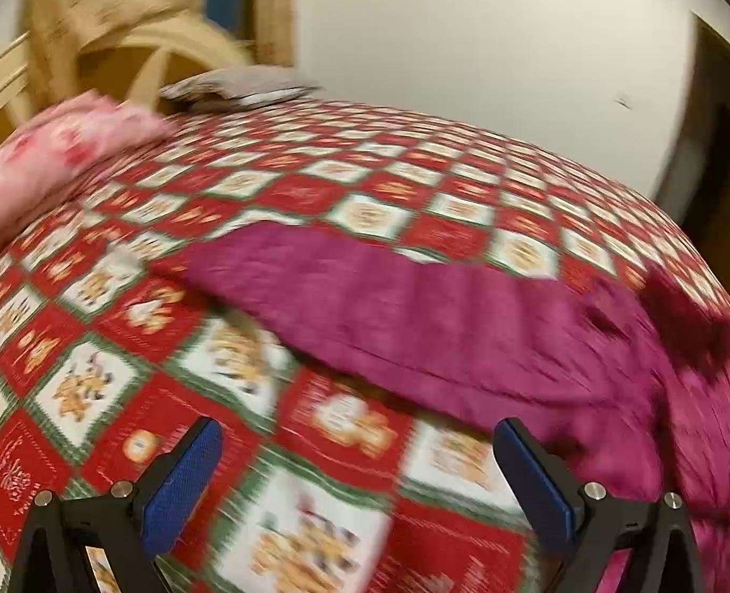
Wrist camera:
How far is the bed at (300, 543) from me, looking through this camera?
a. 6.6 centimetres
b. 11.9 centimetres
b.
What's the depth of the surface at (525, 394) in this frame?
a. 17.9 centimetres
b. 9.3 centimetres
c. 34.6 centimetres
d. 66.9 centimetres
a.
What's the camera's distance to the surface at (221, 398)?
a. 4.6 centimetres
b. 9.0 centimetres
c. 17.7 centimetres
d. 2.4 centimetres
c.
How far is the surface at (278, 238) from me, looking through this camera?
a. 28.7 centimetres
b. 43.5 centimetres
a.
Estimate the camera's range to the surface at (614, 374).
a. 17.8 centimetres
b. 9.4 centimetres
a.
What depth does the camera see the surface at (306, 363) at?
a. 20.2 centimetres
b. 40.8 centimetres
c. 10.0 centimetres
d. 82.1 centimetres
a.
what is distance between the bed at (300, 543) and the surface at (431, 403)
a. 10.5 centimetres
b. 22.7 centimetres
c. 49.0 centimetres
a.
